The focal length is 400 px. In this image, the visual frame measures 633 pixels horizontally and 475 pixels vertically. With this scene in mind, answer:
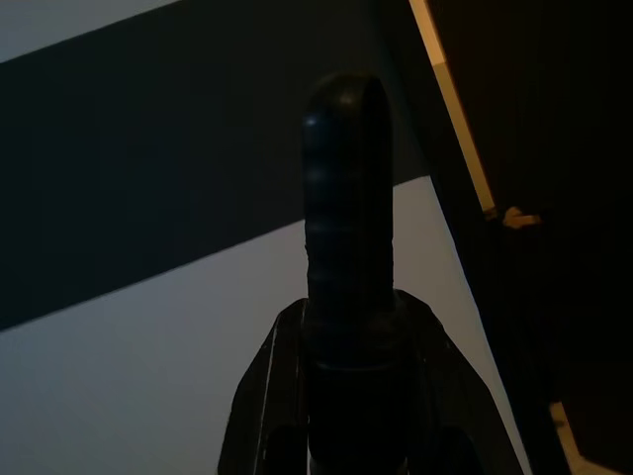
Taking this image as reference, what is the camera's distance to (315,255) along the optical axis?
0.071 metres

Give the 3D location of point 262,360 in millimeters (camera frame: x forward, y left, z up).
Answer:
(75, 10, -24)

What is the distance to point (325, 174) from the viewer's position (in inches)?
2.64

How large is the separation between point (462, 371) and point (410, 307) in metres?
0.018

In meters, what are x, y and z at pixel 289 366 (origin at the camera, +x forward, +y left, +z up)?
(0.073, 0.005, -0.024)

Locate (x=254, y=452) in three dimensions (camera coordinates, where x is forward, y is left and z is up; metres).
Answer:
(0.061, 0.010, -0.034)

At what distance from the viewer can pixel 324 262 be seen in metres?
0.070

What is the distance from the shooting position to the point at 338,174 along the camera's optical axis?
0.219 feet

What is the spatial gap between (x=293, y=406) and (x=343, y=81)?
0.056 m

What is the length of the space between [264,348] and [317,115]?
4.4 centimetres

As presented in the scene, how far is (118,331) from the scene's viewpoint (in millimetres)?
334

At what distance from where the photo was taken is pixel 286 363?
0.073 m

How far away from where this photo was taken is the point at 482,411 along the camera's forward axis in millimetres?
67

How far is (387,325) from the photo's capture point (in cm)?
7.3

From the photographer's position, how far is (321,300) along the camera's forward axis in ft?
0.237

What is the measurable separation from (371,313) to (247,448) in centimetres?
3.0
